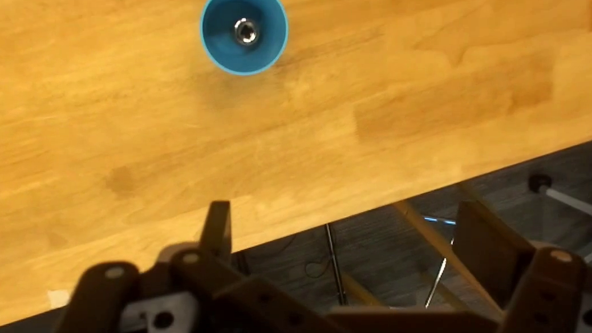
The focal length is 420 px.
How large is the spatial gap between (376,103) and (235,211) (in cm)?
21.2

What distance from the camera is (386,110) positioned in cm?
51.0

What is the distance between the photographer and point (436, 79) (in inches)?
20.17

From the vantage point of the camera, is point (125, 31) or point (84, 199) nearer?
point (125, 31)

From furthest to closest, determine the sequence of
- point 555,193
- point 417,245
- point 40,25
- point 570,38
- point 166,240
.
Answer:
point 555,193, point 417,245, point 570,38, point 166,240, point 40,25

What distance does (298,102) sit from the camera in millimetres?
479

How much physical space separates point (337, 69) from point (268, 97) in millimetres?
86

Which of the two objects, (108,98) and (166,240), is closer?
(108,98)

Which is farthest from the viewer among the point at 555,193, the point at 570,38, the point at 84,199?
the point at 555,193

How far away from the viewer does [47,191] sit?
441 millimetres

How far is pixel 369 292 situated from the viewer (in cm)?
154.6

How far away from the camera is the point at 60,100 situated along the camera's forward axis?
417 mm

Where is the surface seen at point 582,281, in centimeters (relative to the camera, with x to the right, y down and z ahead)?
(7.1, 2.9, 10.9)

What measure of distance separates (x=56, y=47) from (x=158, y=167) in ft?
0.515

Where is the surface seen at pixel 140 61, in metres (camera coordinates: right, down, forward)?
(-0.161, -0.108, 0.426)

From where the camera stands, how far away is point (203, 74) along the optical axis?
1.458ft

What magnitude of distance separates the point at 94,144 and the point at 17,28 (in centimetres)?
13.0

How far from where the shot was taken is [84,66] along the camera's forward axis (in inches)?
16.29

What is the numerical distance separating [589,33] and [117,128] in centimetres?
57.6

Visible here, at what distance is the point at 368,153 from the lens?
521 millimetres

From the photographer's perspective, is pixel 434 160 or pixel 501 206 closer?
pixel 434 160

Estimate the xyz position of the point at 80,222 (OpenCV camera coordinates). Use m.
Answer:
(-0.244, 0.064, 0.460)

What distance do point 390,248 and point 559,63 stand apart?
1.054 metres
